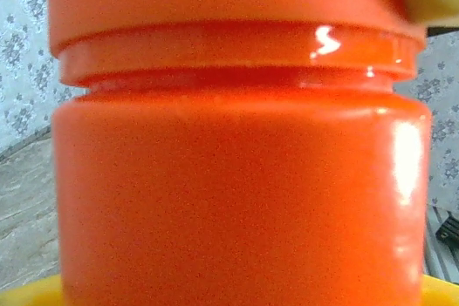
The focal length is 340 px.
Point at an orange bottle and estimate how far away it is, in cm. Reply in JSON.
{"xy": [241, 151], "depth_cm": 4.2}
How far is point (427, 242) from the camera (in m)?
0.610
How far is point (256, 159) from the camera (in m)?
0.043
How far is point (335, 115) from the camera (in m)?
0.043
